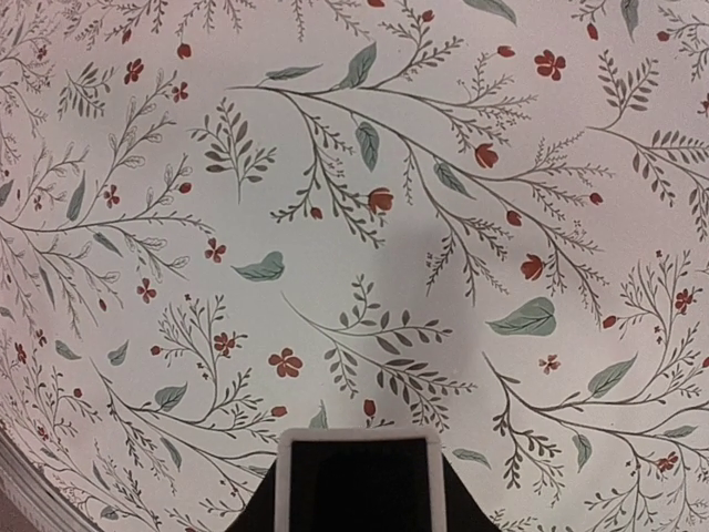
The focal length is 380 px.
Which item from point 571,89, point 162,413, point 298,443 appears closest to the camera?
point 298,443

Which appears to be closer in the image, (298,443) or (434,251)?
(298,443)

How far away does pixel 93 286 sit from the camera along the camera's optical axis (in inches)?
8.03

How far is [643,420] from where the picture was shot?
0.159 metres

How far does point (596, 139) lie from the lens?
15.1 centimetres

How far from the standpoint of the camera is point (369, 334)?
7.02 inches

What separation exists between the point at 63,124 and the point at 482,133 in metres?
0.269

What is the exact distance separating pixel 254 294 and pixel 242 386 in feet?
0.173

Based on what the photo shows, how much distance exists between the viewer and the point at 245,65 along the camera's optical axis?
0.174 metres

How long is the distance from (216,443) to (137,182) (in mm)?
161

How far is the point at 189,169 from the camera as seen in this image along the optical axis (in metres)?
0.185

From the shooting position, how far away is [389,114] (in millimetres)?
166

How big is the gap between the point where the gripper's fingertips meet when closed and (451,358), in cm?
9.2

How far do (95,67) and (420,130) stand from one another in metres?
0.219

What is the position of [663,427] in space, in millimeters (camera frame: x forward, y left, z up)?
(157, -181, -96)

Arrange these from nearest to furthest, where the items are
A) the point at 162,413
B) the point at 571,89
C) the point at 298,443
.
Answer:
the point at 298,443, the point at 571,89, the point at 162,413

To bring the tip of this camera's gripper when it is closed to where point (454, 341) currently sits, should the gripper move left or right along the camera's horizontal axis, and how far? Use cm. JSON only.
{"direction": "right", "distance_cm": 4.5}

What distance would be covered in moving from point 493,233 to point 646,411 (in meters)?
0.141

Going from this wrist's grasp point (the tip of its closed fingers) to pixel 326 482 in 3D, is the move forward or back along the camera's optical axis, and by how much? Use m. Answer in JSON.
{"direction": "back", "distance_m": 0.035}

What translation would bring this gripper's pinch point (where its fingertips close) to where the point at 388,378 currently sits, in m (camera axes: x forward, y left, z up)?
(0.086, -0.014, -0.003)

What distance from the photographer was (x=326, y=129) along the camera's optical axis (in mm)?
172

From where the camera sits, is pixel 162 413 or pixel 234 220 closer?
pixel 234 220

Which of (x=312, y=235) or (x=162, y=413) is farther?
(x=162, y=413)

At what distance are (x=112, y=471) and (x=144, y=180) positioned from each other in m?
0.224

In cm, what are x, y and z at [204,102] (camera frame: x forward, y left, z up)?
(18.0, 8.2, 8.7)

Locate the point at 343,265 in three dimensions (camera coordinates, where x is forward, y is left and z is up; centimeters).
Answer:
(17.7, 0.6, -0.1)

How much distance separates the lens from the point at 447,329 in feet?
0.566
